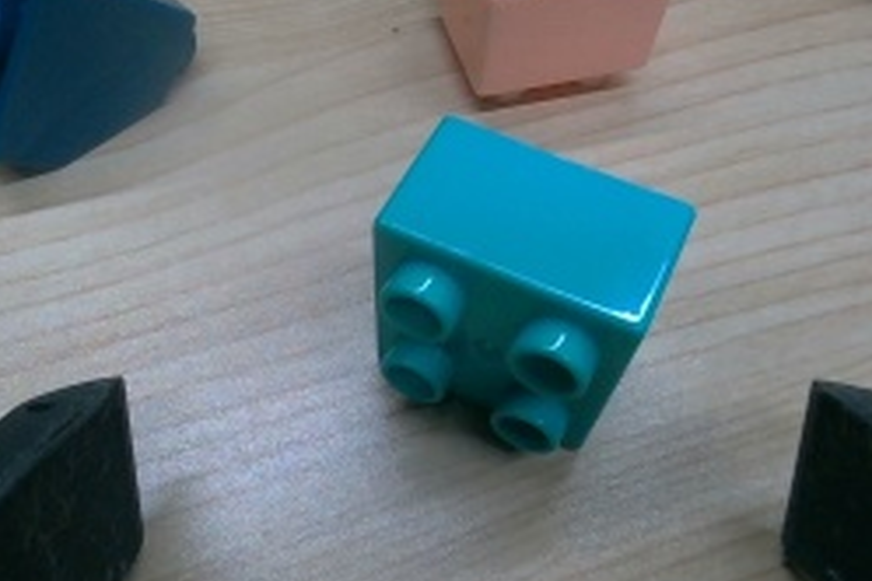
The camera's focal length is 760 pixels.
Does the teal brick stretch wider than 8 cm? Reply YES or NO.
=> NO
In this picture, how far from the camera is the teal brick? Give it in cm.
=> 8.1
